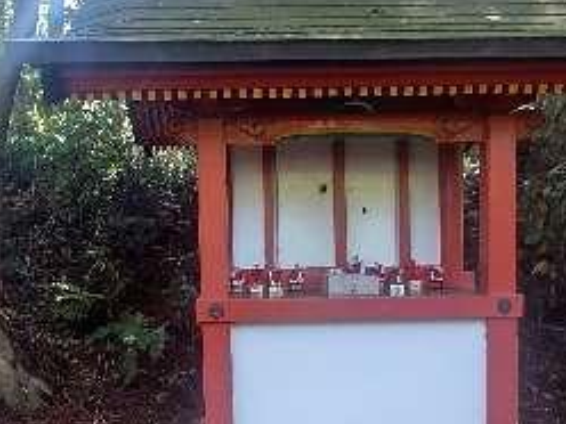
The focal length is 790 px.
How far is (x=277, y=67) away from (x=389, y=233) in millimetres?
1449

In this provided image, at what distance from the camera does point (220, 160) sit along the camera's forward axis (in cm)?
384

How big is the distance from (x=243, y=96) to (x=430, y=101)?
930mm

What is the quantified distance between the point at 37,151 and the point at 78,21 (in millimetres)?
4308

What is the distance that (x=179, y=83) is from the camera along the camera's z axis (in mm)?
3493

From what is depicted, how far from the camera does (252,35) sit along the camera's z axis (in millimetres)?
3536

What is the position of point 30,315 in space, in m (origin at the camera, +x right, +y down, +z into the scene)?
(-2.23, 0.92, 6.81)

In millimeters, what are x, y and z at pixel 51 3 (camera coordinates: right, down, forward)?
(-2409, -2147, 8309)

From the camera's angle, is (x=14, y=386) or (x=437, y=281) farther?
(x=14, y=386)

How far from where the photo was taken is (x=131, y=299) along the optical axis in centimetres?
758

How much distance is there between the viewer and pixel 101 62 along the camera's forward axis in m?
3.35

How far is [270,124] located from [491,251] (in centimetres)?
124

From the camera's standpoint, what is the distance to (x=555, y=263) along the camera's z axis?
7.18m

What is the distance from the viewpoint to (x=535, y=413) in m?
6.20

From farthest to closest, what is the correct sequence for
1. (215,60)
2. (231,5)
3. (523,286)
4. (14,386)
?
1. (523,286)
2. (14,386)
3. (231,5)
4. (215,60)

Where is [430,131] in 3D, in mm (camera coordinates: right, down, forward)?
(712, -386, 3914)

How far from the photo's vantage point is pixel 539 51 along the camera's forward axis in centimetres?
344

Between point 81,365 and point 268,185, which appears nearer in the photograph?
point 268,185

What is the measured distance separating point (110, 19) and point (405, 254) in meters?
2.04

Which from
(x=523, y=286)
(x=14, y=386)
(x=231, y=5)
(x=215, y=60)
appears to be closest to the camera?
(x=215, y=60)

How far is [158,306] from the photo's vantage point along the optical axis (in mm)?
7592

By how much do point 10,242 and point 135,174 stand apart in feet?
4.86
